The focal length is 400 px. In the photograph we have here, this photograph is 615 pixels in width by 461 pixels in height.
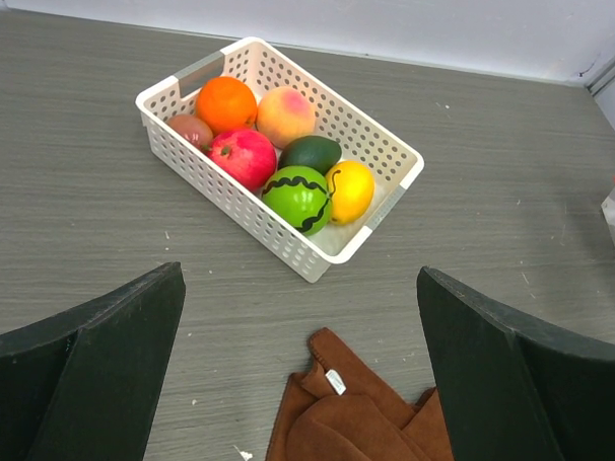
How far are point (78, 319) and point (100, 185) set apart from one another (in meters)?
0.426

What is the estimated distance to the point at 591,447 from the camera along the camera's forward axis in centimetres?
6.4

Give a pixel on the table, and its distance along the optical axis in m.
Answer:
(72, 206), 0.443 m

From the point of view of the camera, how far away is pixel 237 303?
436 millimetres

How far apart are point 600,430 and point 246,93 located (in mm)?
501

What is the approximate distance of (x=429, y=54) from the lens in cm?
76.3

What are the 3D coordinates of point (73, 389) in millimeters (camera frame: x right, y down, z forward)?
(-47, 32, 78)

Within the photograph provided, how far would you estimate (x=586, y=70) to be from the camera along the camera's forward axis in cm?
86.0

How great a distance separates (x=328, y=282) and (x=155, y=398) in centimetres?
36.1

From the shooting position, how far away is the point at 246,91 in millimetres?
503

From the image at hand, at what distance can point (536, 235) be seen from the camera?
602 millimetres

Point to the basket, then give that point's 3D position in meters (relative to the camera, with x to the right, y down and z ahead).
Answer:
(285, 248), at (-0.024, 0.020, 0.438)

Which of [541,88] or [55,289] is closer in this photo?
[55,289]

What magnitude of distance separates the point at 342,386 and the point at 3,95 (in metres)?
0.539

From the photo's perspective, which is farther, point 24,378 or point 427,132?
point 427,132

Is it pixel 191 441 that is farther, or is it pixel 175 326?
pixel 191 441

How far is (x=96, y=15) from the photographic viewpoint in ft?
1.981

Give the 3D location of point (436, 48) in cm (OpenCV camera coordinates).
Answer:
(24.7, -34.9, 75.2)

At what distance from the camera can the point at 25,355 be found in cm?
6.5
